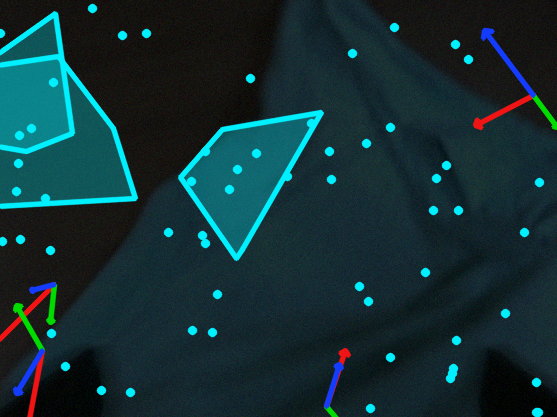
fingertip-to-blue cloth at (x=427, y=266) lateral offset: Right by 0.08 m.
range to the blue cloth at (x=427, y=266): 0.34 m.
